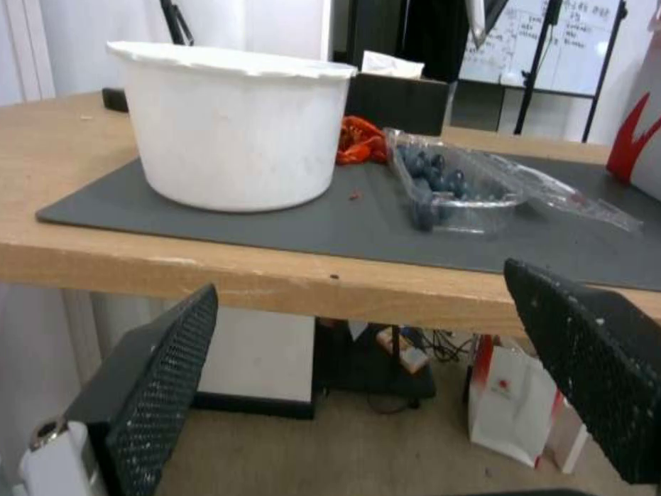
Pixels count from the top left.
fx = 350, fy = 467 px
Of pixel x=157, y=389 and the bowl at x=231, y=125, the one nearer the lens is pixel x=157, y=389.
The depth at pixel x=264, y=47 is seventy-nine centimetres.
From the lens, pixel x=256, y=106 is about twenty-five centimetres away.
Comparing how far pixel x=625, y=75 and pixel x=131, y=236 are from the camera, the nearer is pixel x=131, y=236.
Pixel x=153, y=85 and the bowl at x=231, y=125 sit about six centimetres from each other.
